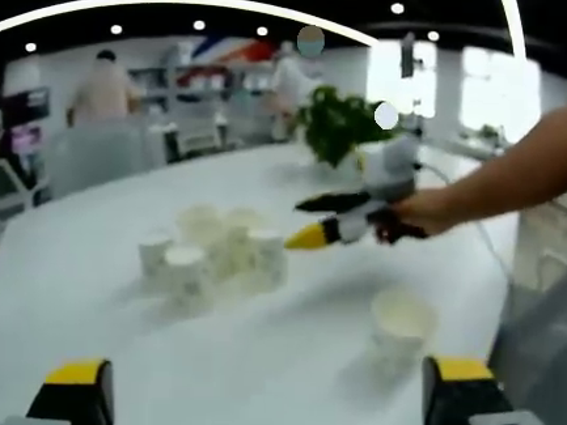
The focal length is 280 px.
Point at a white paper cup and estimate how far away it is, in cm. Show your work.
Position in the image: (189, 290)
Endpoints: (166, 280), (211, 280)
Span in the image = 211 − 166 = 45 px
Real span ≈ 5.8 cm
Distance = focal length × real span ÷ span in the image = 280 × 5.8 ÷ 45 = 36.1 cm
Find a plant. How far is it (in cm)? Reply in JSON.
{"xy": [338, 123], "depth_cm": 69.0}
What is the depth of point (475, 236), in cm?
53.4
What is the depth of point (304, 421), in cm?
22.8
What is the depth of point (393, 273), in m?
0.430
